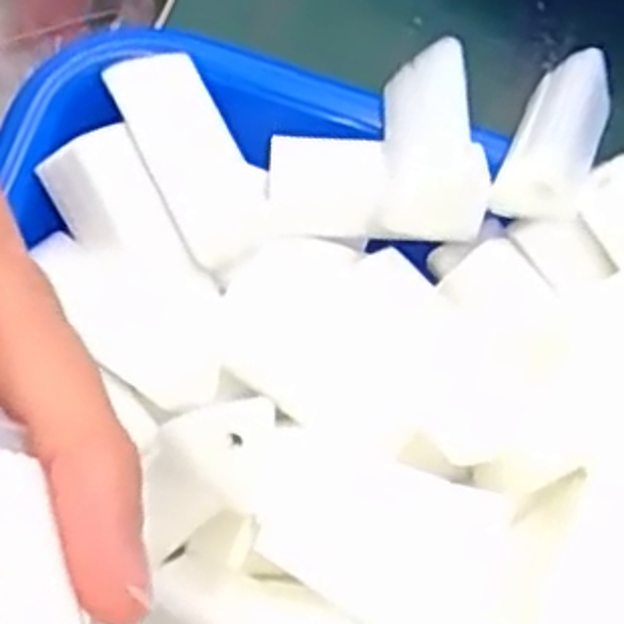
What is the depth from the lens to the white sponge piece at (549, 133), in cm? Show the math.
Edges: (596, 48), (523, 219)
Real span across the line of sight ~ 3.9 cm
Apparent span = sqrt((596 - 523)**2 + (219 - 48)**2) = 186 px
Focal length ~ 1160 px
Depth = focal length * real span / apparent span = 1160 * 3.9 / 186 = 24.3 cm
